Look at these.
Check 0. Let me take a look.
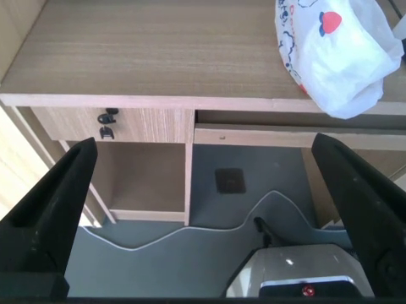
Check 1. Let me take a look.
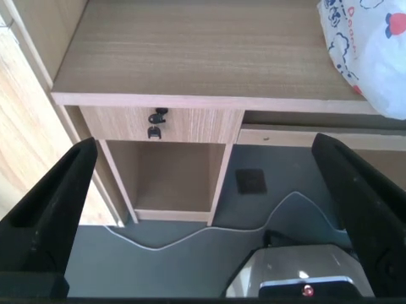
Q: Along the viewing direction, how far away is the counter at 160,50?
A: 49.5 cm
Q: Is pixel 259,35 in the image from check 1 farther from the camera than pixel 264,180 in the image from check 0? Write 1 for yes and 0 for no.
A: 0
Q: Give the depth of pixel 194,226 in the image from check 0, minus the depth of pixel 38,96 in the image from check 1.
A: 60.5 cm
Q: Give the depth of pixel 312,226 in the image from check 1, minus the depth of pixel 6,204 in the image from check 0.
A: 31.3 cm
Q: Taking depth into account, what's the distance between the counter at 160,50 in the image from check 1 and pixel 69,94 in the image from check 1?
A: 17.6 cm
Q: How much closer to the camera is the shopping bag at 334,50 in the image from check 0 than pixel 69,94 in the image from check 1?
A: 5.8 cm
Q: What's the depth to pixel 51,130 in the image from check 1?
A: 50.2 cm
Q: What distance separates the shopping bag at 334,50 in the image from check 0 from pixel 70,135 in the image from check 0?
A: 46.0 cm
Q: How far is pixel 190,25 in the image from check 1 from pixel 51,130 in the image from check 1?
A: 33.3 cm
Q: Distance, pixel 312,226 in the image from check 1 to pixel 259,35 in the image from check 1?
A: 79.1 cm
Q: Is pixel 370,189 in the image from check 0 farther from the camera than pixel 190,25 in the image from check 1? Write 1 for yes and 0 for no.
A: 0
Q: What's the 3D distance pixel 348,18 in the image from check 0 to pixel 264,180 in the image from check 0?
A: 85.9 cm
